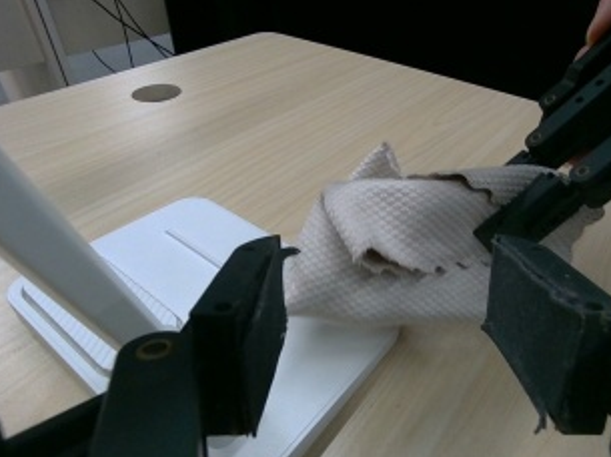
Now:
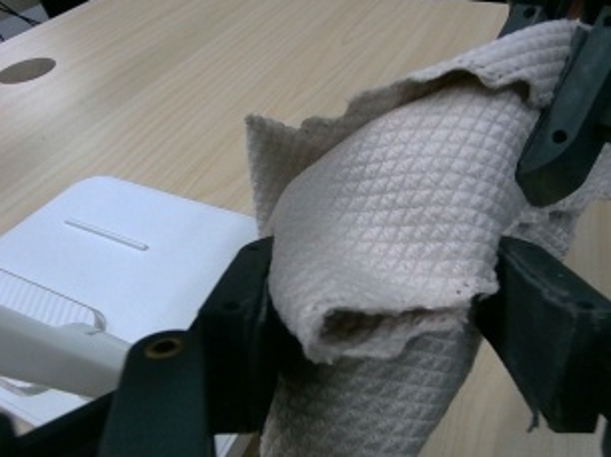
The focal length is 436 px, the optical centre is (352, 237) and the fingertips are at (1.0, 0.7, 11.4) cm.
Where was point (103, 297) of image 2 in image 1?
[184, 305]
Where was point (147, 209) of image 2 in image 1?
[236, 236]
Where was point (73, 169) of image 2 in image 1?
[177, 186]
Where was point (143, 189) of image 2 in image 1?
[234, 217]
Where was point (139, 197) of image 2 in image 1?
[231, 224]
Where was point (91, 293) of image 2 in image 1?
[175, 300]
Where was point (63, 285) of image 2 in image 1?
[155, 288]
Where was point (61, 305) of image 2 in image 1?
[151, 305]
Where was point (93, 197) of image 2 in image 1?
[191, 215]
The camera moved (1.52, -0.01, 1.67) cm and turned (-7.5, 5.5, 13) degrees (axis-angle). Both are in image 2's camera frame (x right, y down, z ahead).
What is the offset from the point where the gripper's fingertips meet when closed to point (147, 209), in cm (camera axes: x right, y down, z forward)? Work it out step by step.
In image 1: (236, 236)
Lens distortion: small
Without the rotation = (236, 236) rotated by (7.5, -5.5, -13) degrees = (186, 210)
Disparity in x = 186 - 147 = 39 px
Pixels from centre = 186 - 352 = -166 px
Depth = (focal length * move right - pixels from centre * move ahead) / disparity = (436 * 1.52 - (-166) * 1.67) / 39 = (662.72 - (-277.22)) / 39 = 939.94 / 39 = 24.1 cm
Right of the camera = (x - centre x) * depth / focal length = (147 - 352) * 24.1 / 436 = -11.3 cm
Down from the camera = (y - centre y) * depth / focal length = (209 - 237) * 24.1 / 436 = -1.5 cm
From the fingertips = (right, down, depth) - fingertips = (-11.3, -1.5, 24.1) - (1.0, 0.7, 11.4) = (-12.3, -2.2, 12.7) cm
Is that point where the fingertips would close? no
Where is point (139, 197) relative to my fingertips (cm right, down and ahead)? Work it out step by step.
In image 1: (231, 224)
Lens distortion: small
Without the rotation = (231, 224) rotated by (7.5, -5.5, -13) degrees = (177, 199)
Disparity in x = 177 - 139 = 38 px
Pixels from centre = 177 - 352 = -175 px
Depth = (focal length * move right - pixels from centre * move ahead) / disparity = (436 * 1.52 - (-175) * 1.67) / 38 = (662.72 - (-292.25)) / 38 = 954.97 / 38 = 25.1 cm
Right of the camera = (x - centre x) * depth / focal length = (139 - 352) * 25.1 / 436 = -12.3 cm
Down from the camera = (y - centre y) * depth / focal length = (197 - 237) * 25.1 / 436 = -2.3 cm
From the fingertips = (right, down, depth) - fingertips = (-12.3, -2.3, 25.1) - (1.0, 0.7, 11.4) = (-13.3, -3.0, 13.7) cm
Is that point where the fingertips would close? no
